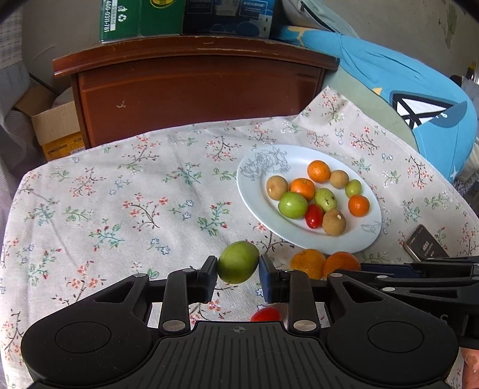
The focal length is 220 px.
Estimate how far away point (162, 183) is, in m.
0.261
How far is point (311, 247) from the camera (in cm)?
20.8
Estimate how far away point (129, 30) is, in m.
0.192
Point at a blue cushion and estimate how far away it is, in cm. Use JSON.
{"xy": [404, 89], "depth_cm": 24.9}
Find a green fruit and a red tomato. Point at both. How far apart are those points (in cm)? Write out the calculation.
Green fruit: at (238, 266), depth ≈ 14.1 cm
Red tomato: at (266, 314), depth ≈ 15.9 cm
Offset in the image plane ≈ 5.0 cm
Depth offset = 15.9 − 14.1 = 1.8 cm
Distance = √(offset in the image plane² + depth offset²) = √(5.0² + 1.8²) = 5.3 cm
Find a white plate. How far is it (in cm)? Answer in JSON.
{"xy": [254, 191], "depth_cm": 25.9}
